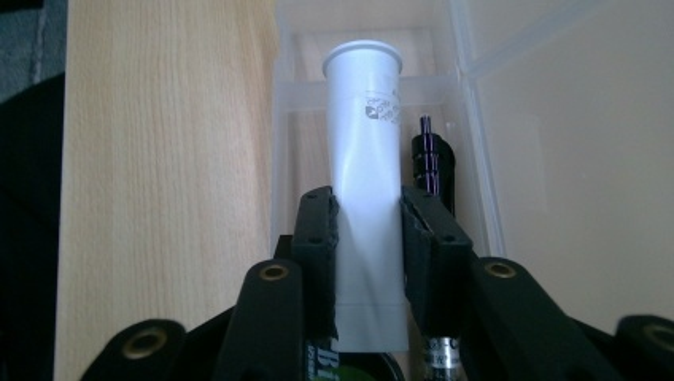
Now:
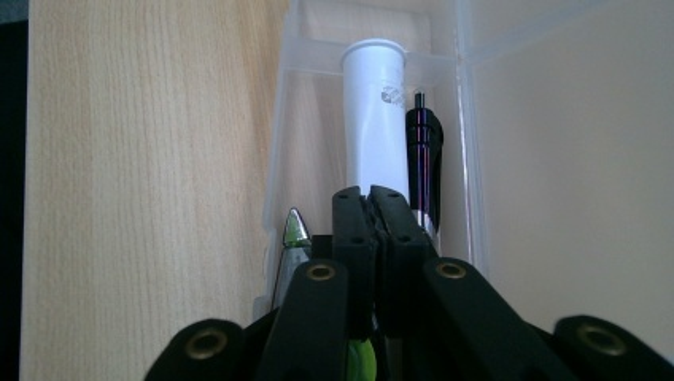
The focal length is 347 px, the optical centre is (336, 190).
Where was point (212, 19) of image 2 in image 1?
[217, 60]
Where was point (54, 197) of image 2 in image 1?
[82, 239]
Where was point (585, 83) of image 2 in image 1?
[624, 84]
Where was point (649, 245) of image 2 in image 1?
out of view
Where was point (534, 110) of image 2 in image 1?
[559, 121]
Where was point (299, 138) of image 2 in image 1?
[299, 171]
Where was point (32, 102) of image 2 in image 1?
[66, 153]
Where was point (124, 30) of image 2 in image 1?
[141, 80]
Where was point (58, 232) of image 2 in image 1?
[84, 271]
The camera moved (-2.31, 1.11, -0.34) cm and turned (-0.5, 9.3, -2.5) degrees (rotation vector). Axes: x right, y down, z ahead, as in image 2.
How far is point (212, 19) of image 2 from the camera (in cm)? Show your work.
Same point in image 1: (217, 60)
Lens distortion: small
With the camera's turn undone = (217, 60) rotated by (0.5, -9.3, 2.5) degrees = (156, 40)
Shift in x = 156 − 212 = -56 px
Pixels from centre = 156 − 336 = -180 px
Depth = (focal length × move right − pixels from centre × move ahead) / shift = (347 × (-2.31) − (-180) × (-0.34)) / (-56) = (-801.57 − 61.2) / (-56) = -862.77 / (-56) = 15.4 cm
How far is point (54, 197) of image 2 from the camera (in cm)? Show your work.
Same point in image 1: (82, 239)
Lens distortion: small
With the camera's turn undone = (82, 239) rotated by (0.5, -9.3, 2.5) degrees = (-19, 229)
Shift in x = -19 − 54 = -73 px
Pixels from centre = -19 − 336 = -355 px
Depth = (focal length × move right − pixels from centre × move ahead) / shift = (347 × (-2.31) − (-355) × (-0.34)) / (-73) = (-801.57 − 120.7) / (-73) = -922.27 / (-73) = 12.6 cm
